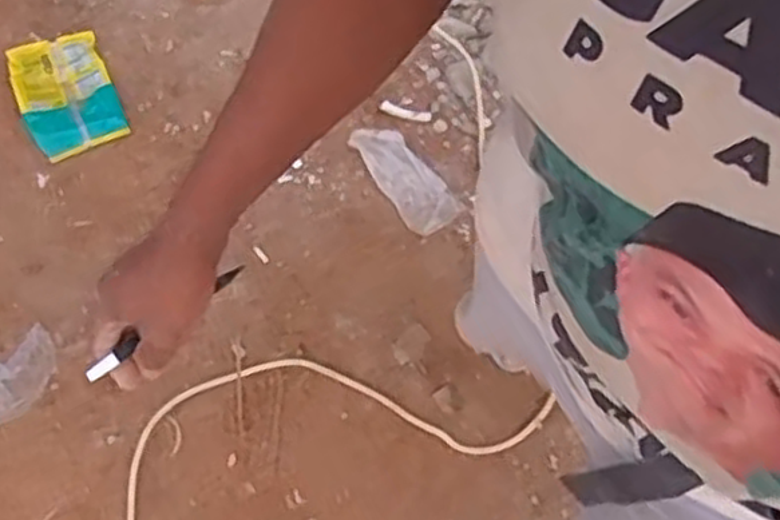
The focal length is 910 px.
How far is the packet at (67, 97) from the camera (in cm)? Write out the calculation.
Opposite edges: (42, 40), (86, 152)
True size ~ 21.7 cm
Apparent size = sqrt((86 - 42)**2 + (152 - 40)**2) = 120 px
Depth = focal length * true size / apparent size = 910 * 21.7 / 120 = 164.6 cm
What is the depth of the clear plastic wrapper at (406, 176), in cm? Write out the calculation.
Opposite edges: (360, 129), (442, 229)
True size ~ 22.5 cm
Apparent size = sqrt((442 - 360)**2 + (229 - 129)**2) = 129 px
Depth = focal length * true size / apparent size = 910 * 22.5 / 129 = 158.7 cm
